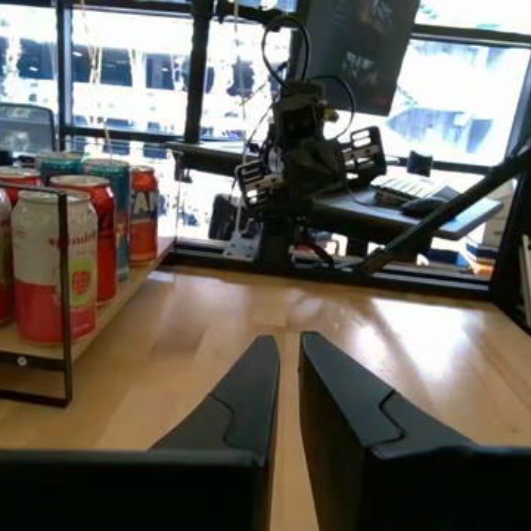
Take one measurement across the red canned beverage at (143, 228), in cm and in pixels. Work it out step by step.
Real span ≈ 11.8 cm
Opposite edges: (143, 262), (145, 167)
Span in pixels = √((145 - 143)² + (262 - 167)²) = 95 px
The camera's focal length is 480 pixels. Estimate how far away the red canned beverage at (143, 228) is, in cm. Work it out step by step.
Depth = focal length × real span / span in pixels = 480 × 11.8 / 95 = 59.6 cm
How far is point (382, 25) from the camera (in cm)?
117.8
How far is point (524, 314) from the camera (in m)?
0.679
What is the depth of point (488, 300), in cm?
74.5
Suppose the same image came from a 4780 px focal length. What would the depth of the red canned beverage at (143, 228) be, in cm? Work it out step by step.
Depth = focal length × real span / span in pixels = 4780 × 11.8 / 95 = 593.7 cm
